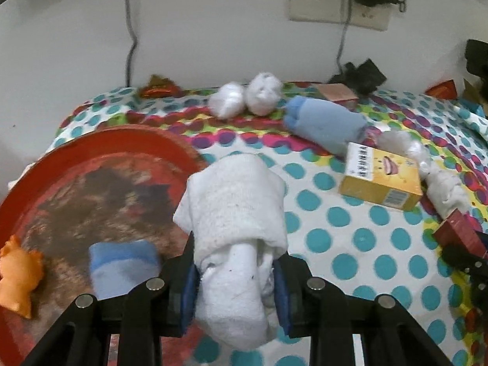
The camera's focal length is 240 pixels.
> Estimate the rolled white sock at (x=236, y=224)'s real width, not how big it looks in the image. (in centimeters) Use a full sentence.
Edge to edge, the rolled white sock at (x=236, y=224) spans 3.8 centimeters.
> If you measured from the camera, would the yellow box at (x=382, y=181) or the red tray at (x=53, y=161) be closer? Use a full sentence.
From the camera's viewpoint, the closer of the yellow box at (x=382, y=181) and the red tray at (x=53, y=161) is the yellow box.
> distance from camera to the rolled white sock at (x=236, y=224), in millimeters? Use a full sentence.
Looking through the camera, the rolled white sock at (x=236, y=224) is about 91 millimeters away.
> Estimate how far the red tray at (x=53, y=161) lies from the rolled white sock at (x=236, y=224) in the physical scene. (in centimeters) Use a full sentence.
As the crow flies, the rolled white sock at (x=236, y=224) to the red tray at (x=53, y=161) is 32.2 centimeters.
